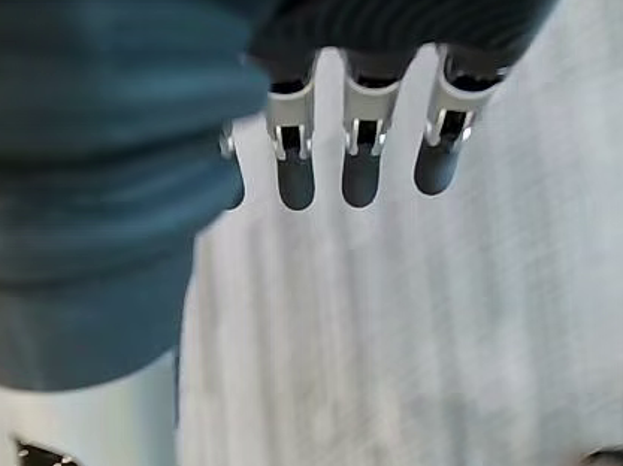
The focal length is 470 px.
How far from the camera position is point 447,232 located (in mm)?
592

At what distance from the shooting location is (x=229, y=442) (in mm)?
654

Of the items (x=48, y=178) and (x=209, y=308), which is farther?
(x=209, y=308)

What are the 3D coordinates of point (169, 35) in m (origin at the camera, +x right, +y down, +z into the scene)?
(-0.015, -0.021, 0.053)

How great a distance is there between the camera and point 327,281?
0.635 metres

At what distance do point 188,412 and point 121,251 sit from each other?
0.716 meters

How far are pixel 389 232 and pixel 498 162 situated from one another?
0.473ft

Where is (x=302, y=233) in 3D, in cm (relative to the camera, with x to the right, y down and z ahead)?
(-1.3, 0.2, 65.8)

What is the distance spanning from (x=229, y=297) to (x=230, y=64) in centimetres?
64.6

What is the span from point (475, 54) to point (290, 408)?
0.584 metres

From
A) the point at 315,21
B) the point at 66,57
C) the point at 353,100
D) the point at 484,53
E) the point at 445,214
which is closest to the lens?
the point at 66,57

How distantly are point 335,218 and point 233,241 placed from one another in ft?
0.527

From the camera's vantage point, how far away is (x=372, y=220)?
624 mm

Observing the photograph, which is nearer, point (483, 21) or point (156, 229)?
point (156, 229)

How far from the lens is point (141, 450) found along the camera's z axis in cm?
6.3

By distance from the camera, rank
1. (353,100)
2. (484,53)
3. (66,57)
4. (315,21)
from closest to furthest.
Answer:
(66,57) → (315,21) → (484,53) → (353,100)

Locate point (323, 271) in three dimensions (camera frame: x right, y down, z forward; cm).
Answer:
(1.6, 5.2, 63.9)

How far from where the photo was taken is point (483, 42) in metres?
0.112

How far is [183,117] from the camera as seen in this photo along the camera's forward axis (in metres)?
0.057

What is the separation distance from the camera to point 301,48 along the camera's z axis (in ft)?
0.334

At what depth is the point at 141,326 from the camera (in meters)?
0.057

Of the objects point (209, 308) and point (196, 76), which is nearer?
point (196, 76)

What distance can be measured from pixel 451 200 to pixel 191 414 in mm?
481
